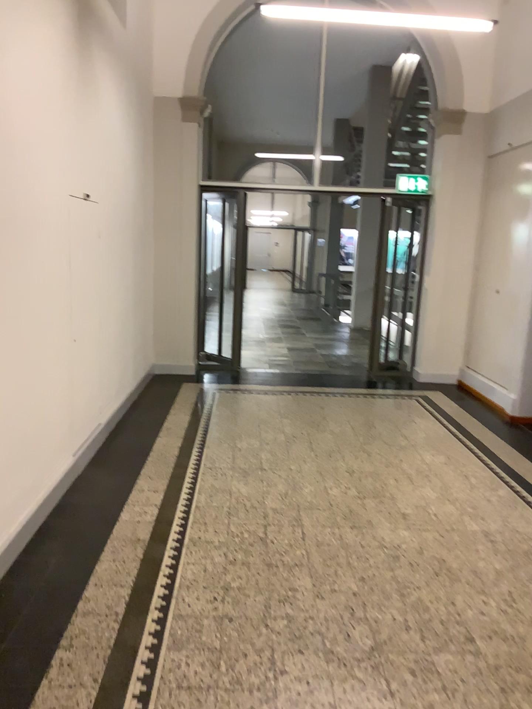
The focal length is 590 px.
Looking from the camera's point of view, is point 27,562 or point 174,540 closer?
point 27,562

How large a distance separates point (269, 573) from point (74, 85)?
2.82m

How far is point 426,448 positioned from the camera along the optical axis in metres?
4.56

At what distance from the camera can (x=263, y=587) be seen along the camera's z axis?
8.66 feet

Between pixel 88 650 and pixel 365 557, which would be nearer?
pixel 88 650

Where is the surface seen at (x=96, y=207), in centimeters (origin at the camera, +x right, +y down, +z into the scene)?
(-112, -93, 393)

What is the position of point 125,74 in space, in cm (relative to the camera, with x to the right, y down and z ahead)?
(-113, -219, 475)

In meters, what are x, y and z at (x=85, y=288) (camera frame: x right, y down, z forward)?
(-1.14, -0.37, 3.75)

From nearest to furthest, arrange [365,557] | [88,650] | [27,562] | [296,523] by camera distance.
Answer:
[88,650], [27,562], [365,557], [296,523]

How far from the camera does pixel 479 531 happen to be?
3252 millimetres

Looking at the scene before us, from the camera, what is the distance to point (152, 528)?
311cm

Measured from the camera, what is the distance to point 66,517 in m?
3.15

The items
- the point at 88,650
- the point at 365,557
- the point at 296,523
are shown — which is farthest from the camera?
the point at 296,523

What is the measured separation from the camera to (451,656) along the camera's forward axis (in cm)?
223

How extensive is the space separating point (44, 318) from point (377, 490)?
7.37ft

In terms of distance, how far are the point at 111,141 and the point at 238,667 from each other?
355 cm

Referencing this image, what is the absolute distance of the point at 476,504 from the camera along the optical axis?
3.61m

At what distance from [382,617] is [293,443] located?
2.14m

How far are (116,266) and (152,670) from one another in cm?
321

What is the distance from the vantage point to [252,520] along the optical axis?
3.26 m

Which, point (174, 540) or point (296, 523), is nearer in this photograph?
point (174, 540)

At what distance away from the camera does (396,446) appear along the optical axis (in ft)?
15.1

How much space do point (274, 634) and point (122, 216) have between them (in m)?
3.50
